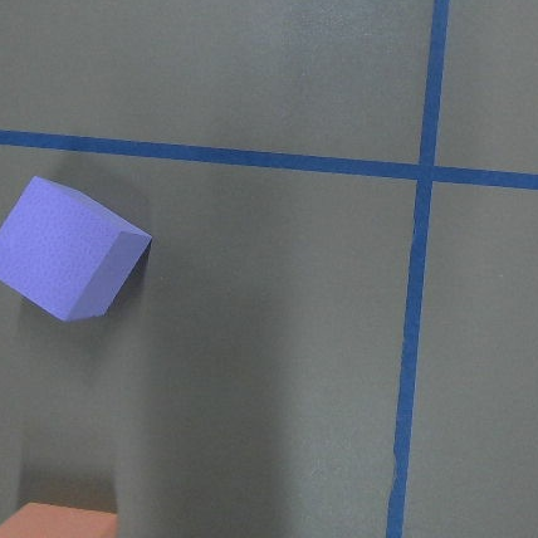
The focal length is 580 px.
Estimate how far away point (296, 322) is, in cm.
37.8
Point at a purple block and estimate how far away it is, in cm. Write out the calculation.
Location: (60, 249)
Edge pixels: (7, 216), (120, 287)
Span in pixels = sqrt((120 - 7)^2 + (287 - 216)^2) = 133 px
True span: about 7.9 cm
Depth = focal length * true span / span in pixels = 580 * 7.9 / 133 = 34.5 cm
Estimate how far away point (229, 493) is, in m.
0.375
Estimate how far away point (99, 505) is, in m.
0.378
